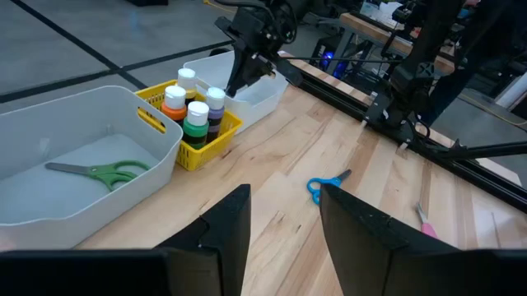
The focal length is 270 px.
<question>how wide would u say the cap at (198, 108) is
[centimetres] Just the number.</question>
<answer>2.6</answer>
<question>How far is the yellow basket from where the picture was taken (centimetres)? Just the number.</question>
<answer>36.3</answer>
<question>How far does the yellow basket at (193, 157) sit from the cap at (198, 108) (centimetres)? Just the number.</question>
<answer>6.8</answer>
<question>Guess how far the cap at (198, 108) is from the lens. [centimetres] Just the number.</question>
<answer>34.6</answer>
